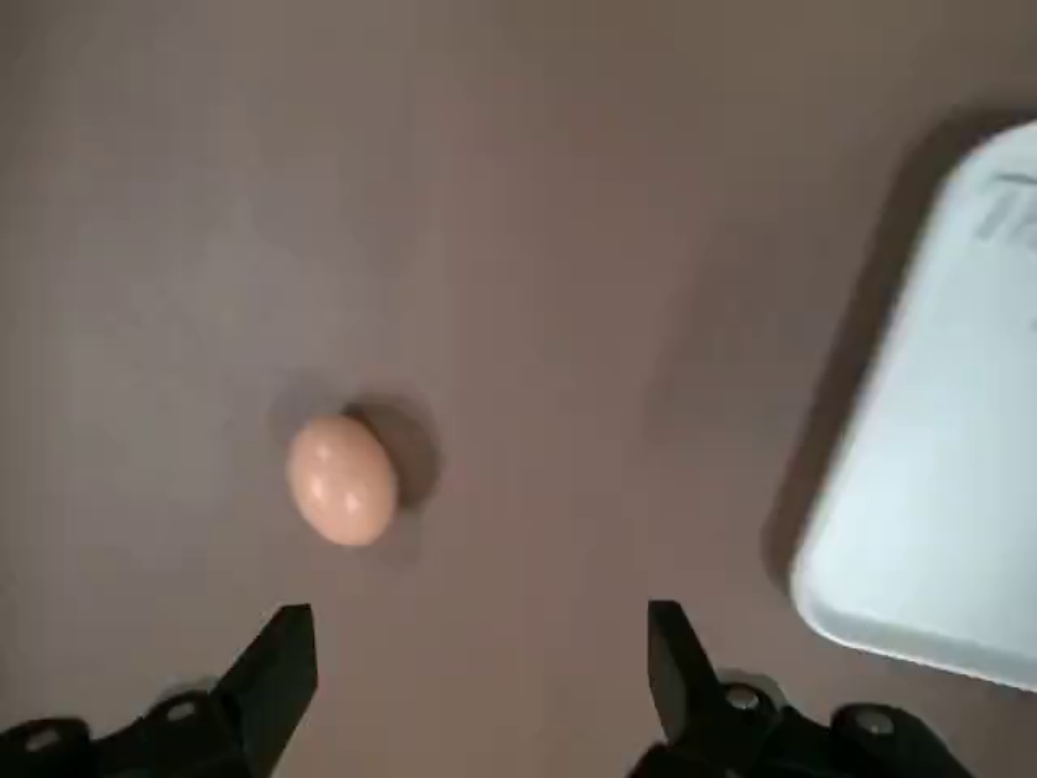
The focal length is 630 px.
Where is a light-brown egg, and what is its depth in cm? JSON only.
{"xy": [341, 469], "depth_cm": 25.8}
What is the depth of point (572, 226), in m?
0.256
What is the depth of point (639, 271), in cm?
25.8
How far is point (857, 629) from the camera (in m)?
0.284
